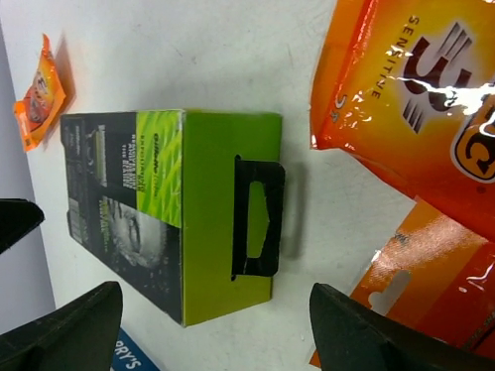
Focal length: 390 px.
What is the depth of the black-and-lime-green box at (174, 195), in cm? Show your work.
Real span ≈ 9.4 cm
Opposite edges: (171, 110), (180, 323)
Span in the image = √((180 − 171)² + (323 − 110)²) = 213 px
Depth = focal length × real span ÷ span in the image = 390 × 9.4 ÷ 213 = 17.2 cm
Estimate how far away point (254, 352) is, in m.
0.23
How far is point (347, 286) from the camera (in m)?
0.17
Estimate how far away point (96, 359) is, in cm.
12.1
